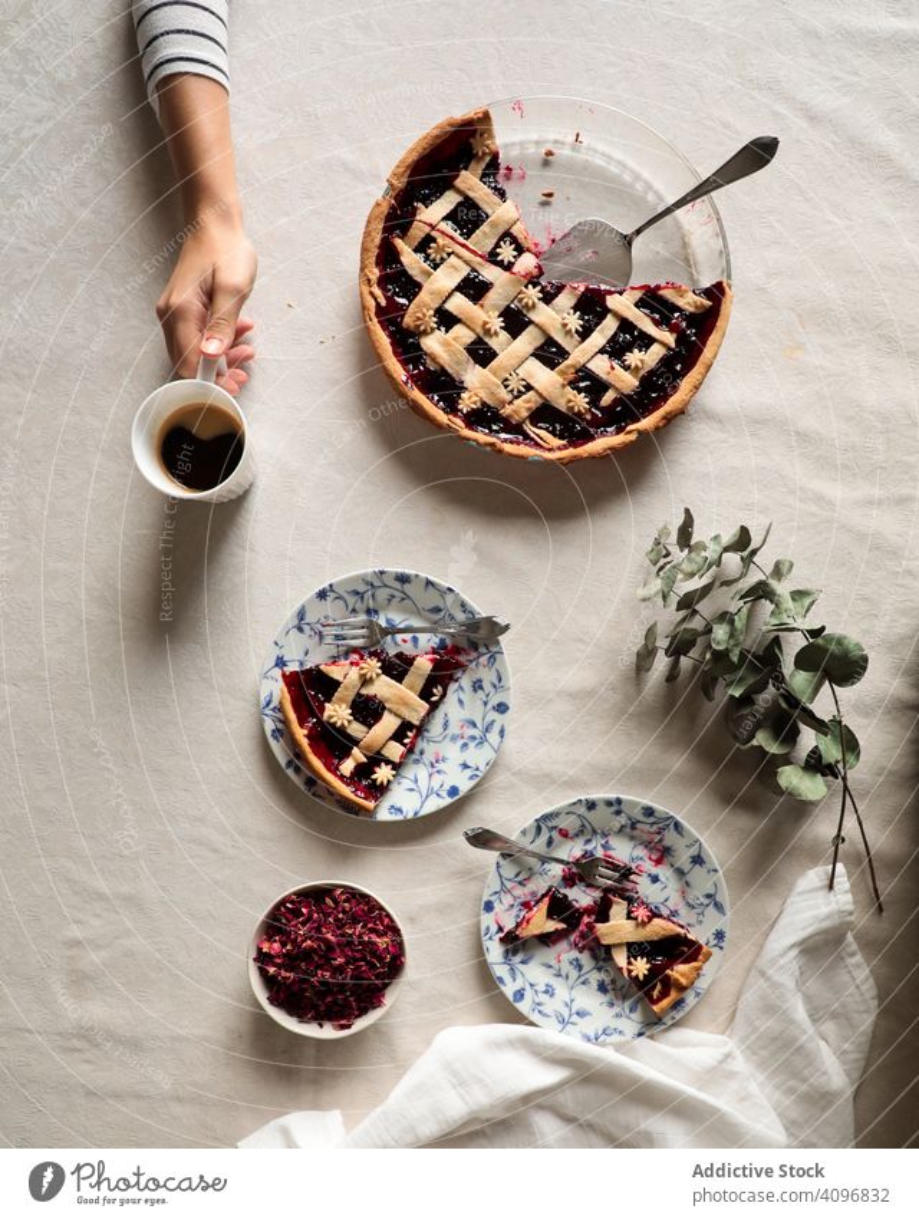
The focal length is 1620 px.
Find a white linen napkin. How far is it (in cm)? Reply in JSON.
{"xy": [654, 1074], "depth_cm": 114.3}
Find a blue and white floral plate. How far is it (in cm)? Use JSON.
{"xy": [447, 725], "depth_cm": 118.5}
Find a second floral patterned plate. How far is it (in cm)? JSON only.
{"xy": [590, 971], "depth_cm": 117.6}
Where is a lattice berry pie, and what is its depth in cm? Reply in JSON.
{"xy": [516, 315], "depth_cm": 119.6}
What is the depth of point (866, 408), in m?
1.209
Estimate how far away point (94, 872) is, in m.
1.198
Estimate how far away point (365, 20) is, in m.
1.223
